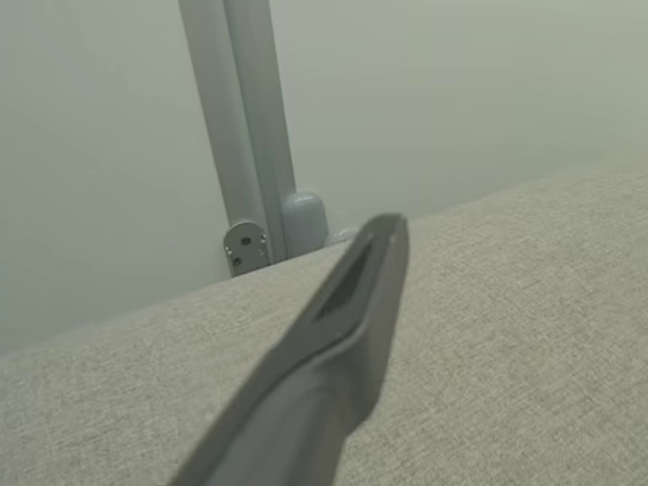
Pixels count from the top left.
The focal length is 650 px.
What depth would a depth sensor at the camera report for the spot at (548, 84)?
68.6cm
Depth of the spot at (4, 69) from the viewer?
50.3cm
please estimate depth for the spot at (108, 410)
25.5cm
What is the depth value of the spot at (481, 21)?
62.3cm
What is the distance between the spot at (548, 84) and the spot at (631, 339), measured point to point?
52.2cm
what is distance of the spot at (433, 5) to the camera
59.8cm
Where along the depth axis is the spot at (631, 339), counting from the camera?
23.0cm
